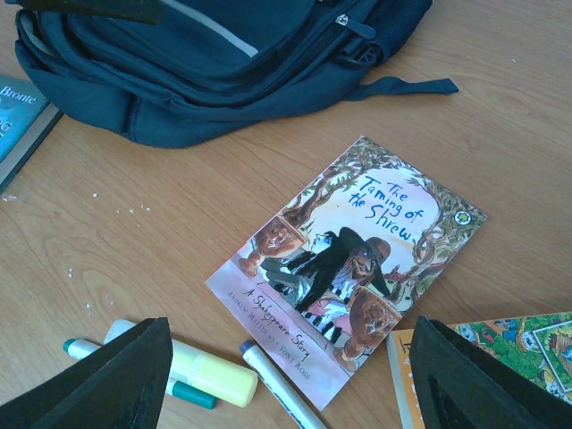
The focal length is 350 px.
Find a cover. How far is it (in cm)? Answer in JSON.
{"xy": [328, 276], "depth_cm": 27.1}
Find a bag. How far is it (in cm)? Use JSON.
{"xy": [223, 66], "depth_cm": 31.3}
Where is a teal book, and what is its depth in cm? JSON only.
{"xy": [29, 116], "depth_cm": 34.1}
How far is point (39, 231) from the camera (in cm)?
31.2
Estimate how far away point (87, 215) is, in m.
0.316
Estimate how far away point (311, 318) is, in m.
0.256
